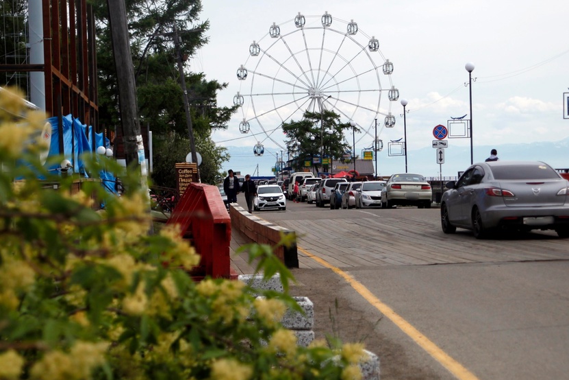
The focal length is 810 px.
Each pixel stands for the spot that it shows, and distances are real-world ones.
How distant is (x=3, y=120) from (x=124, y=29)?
9727 mm

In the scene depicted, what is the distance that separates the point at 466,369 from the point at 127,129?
6.68 meters

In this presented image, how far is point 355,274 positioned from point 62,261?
1023 centimetres

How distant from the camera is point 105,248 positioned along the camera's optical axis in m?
2.03

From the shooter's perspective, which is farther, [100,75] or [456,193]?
[100,75]

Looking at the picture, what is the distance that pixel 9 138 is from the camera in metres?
1.55

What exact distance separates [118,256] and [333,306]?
702 cm

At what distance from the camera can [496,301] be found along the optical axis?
363 inches

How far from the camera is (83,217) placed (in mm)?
1700

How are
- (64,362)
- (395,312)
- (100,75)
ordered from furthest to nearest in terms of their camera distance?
(100,75) > (395,312) > (64,362)

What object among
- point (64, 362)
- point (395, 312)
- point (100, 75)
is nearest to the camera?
point (64, 362)

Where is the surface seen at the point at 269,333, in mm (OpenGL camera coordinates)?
(-48, -455, -2568)

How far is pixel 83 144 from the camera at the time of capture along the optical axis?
19.6 metres

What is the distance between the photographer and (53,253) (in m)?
1.85

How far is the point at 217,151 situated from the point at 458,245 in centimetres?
6285

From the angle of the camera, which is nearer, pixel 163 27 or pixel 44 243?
pixel 44 243

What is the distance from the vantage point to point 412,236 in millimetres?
18758

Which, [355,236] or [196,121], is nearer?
[355,236]

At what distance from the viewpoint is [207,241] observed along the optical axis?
7.30 metres

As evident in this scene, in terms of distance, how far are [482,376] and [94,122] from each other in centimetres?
2433

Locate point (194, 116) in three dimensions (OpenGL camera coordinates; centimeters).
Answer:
(-702, 575, -6359)

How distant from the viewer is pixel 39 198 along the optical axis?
1840 millimetres

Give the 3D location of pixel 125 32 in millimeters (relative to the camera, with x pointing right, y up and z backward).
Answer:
(-2178, 2153, -11154)
